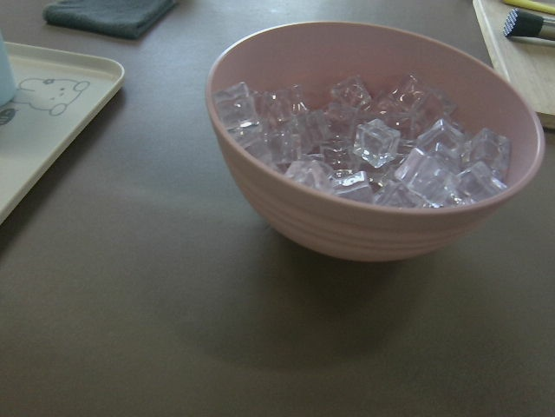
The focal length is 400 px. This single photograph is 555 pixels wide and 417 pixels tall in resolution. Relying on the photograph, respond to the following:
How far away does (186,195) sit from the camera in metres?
0.316

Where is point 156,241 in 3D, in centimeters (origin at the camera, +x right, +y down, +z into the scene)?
(-8.5, 2.1, 28.2)

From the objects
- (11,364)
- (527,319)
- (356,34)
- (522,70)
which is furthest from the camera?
(522,70)

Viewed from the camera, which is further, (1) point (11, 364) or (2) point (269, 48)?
(2) point (269, 48)

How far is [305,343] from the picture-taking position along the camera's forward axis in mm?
233

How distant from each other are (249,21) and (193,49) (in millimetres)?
103

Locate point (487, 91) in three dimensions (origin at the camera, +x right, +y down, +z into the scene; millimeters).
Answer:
(137, -78, 264)

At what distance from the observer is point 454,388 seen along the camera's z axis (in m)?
0.220

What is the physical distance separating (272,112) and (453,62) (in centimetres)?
12.9

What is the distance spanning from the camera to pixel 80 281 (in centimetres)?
25.5

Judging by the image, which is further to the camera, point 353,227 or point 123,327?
point 123,327

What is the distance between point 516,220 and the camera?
0.321 meters

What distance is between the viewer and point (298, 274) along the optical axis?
0.872 feet

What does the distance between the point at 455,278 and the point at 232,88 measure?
7.64 inches

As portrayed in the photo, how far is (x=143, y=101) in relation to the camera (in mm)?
400

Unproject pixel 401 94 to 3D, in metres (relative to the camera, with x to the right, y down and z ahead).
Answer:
(0.091, -0.085, 0.295)

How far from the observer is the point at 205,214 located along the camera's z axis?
0.303 metres

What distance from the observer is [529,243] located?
0.303m

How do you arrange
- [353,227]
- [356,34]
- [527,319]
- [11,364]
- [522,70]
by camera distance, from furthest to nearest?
[522,70], [356,34], [527,319], [11,364], [353,227]

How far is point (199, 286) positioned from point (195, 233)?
0.150ft

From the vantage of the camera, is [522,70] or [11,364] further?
[522,70]

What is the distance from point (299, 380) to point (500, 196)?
0.137 m

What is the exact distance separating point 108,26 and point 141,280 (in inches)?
14.20
